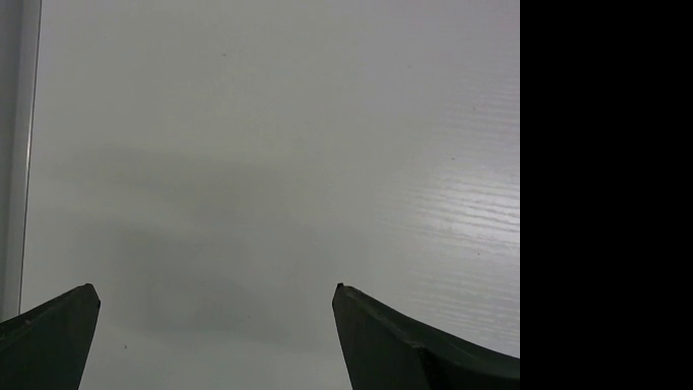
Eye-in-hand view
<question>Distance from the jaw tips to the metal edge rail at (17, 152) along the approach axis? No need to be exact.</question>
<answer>210 mm</answer>
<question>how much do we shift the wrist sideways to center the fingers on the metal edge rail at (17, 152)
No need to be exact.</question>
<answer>left 182 mm</answer>
